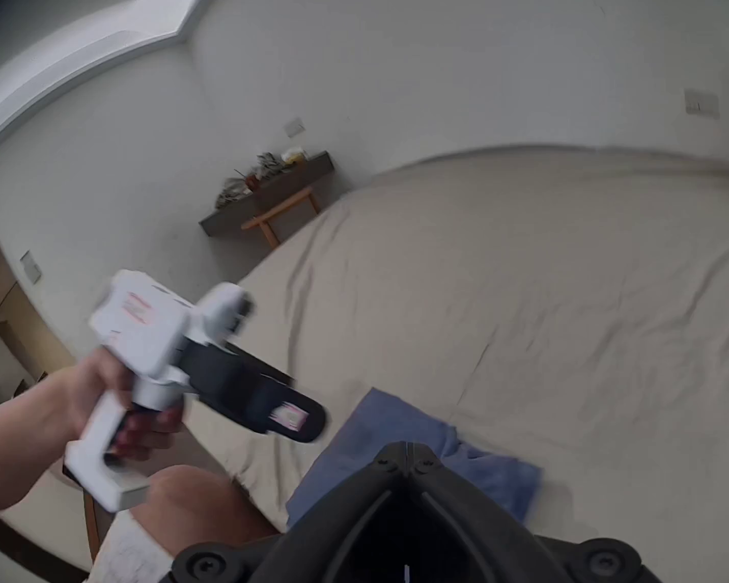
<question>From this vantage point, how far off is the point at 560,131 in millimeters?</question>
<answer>941 mm</answer>
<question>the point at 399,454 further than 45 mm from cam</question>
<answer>yes</answer>
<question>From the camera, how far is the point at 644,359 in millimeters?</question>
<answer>219 mm</answer>
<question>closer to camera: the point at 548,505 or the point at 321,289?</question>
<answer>the point at 548,505</answer>
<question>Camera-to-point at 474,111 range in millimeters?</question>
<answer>1121 mm</answer>
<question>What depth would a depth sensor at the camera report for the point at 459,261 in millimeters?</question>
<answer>539 mm</answer>
